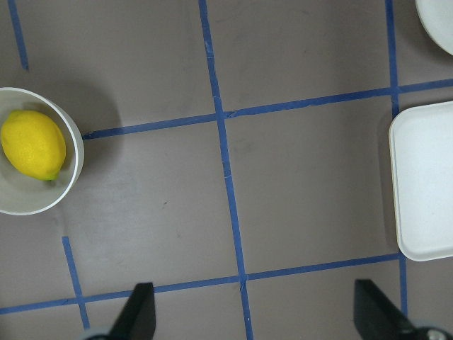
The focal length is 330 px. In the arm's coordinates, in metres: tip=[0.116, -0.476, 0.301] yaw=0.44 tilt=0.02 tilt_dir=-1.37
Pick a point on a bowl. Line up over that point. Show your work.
Bowl: at (25, 195)
Going straight down, the gripper lands at: (238, 186)
Error right in the image ≈ -0.279 m
Error up in the image ≈ 0.000 m
Image right, in the arm's axes = (cos(yaw), sin(yaw)) = (cos(0.44), sin(0.44)) = (0.905, 0.426)
Image up, in the arm's axes = (-sin(yaw), cos(yaw)) = (-0.426, 0.905)
Move = error right × image right + error up × image up = -0.279 × (0.905, 0.426) + 0.000 × (-0.426, 0.905) = (-0.252, -0.119) m
New position = tip + move = (0.116, -0.476) + (-0.252, -0.119) = (-0.136, -0.595) m
Length of the move = √((-0.252)² + (-0.119)²) = 0.279 m
Already lined up (within 0.02 m)? 0.279 ≥ 0.02, so no
